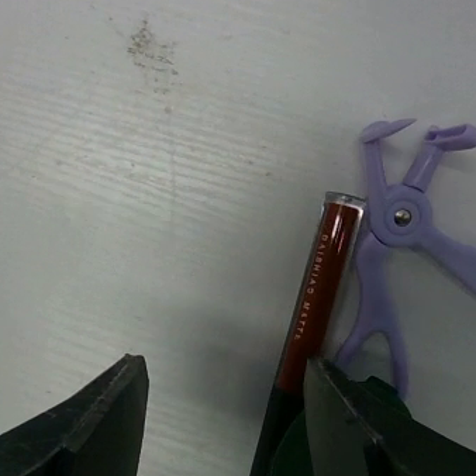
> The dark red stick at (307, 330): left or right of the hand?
Right
